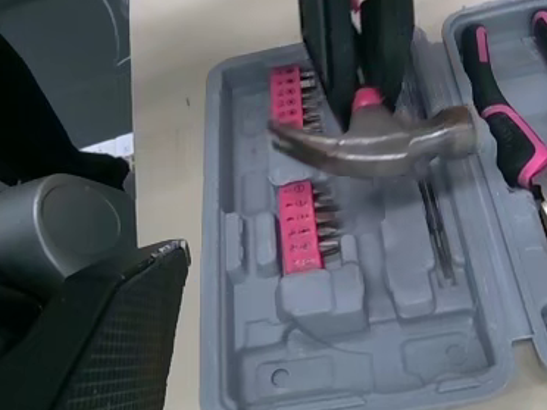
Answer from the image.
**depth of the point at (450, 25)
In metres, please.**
Looks like 0.290 metres.

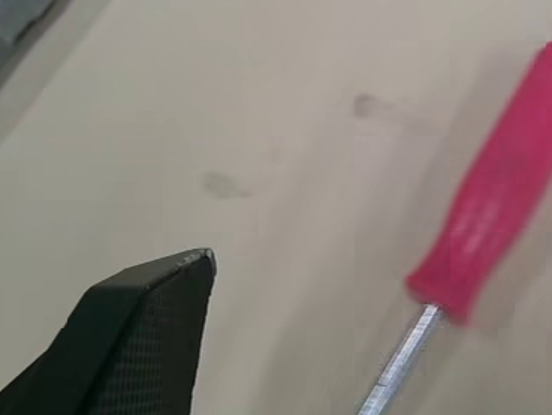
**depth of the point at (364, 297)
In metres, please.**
Looks like 0.170 metres.

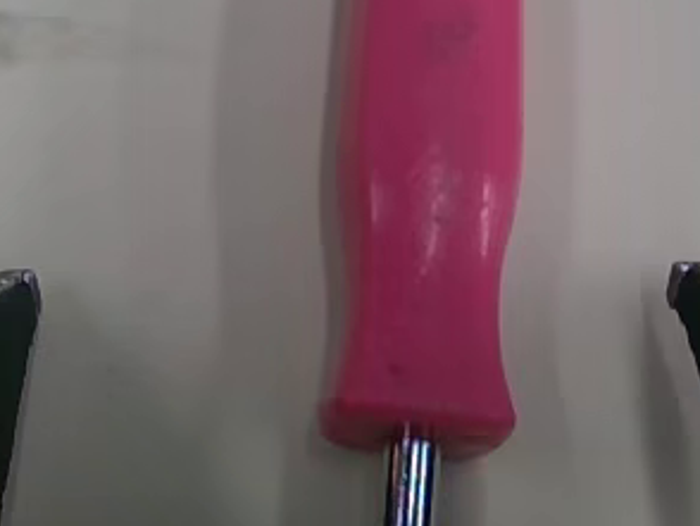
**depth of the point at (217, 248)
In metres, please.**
Looks like 0.116 metres.

